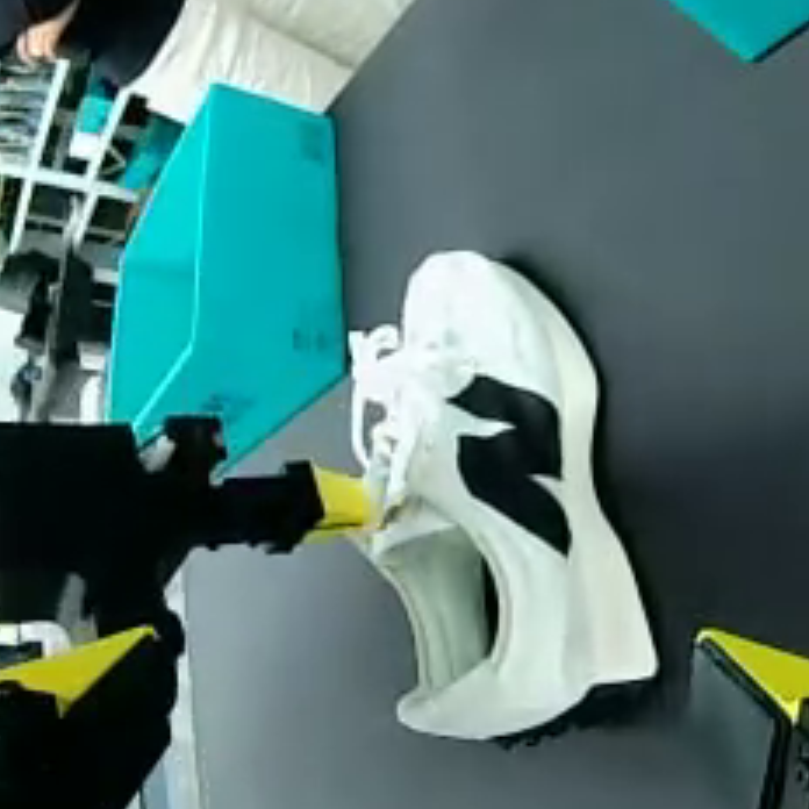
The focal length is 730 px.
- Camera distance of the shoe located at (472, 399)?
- 14.9 in, roughly.
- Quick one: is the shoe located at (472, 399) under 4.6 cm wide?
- no
